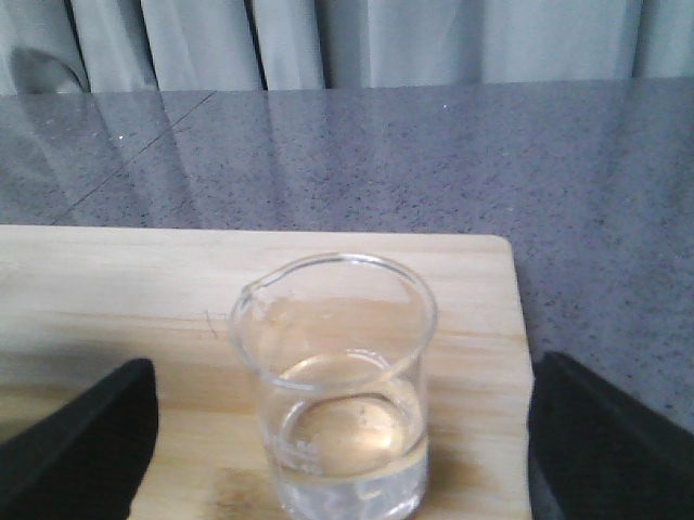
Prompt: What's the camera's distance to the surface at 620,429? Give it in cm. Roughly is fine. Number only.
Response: 8

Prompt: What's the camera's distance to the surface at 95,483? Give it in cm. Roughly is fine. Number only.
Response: 8

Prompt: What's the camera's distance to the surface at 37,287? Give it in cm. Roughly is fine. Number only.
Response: 25

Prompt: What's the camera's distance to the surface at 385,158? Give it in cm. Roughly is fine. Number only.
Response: 39

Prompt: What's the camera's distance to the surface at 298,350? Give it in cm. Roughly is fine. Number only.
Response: 15

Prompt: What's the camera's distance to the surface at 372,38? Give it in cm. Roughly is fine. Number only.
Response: 52

